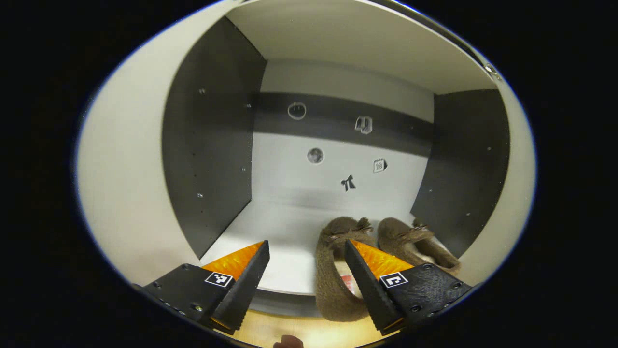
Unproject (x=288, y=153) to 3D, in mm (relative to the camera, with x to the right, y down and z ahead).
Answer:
(-49, -61, 368)

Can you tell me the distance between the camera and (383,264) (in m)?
0.089

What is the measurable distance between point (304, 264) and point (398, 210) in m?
0.355

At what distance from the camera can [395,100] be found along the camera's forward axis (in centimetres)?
29.7

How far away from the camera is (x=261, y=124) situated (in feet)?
1.125

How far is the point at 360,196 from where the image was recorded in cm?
40.2

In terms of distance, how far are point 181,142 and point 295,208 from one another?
0.340 m

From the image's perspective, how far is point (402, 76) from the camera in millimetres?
252

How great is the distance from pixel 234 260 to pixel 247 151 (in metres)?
0.295

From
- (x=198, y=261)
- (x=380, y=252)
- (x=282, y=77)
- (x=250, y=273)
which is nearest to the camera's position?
(x=250, y=273)

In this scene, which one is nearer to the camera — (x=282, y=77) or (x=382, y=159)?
(x=282, y=77)

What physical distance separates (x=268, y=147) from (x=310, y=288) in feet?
1.121

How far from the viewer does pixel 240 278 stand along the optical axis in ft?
0.233

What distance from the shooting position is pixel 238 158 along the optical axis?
0.964 feet

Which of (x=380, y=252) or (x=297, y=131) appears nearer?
(x=380, y=252)

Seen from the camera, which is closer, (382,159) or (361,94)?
(361,94)

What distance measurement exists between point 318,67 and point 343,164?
281mm

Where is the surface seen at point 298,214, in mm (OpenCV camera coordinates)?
(-26, 112, 383)

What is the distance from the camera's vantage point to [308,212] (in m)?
0.398

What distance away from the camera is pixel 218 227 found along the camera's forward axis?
232mm

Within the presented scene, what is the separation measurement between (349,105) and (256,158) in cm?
27.1

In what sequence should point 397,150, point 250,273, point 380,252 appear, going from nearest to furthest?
point 250,273 < point 380,252 < point 397,150

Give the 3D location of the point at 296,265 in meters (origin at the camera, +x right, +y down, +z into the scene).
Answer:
(-0.019, 0.161, 0.207)
